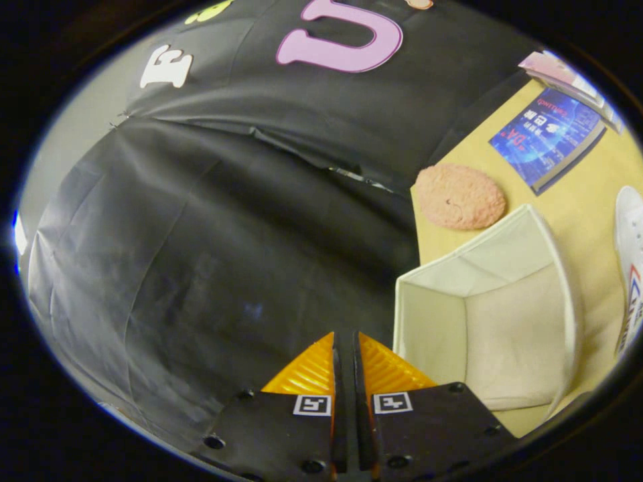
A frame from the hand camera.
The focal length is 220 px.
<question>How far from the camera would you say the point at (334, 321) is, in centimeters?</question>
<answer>That's 48.6 centimeters.</answer>
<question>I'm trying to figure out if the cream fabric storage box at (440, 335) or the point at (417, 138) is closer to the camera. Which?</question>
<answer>The cream fabric storage box at (440, 335) sits closer.</answer>
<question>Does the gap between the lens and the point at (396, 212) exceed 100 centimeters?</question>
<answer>no</answer>
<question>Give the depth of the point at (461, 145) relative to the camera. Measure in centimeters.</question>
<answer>Estimated at 44.5 centimeters.</answer>
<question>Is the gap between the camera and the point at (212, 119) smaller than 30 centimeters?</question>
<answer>no</answer>
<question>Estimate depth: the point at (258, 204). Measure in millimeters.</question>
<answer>The depth is 557 millimeters.</answer>
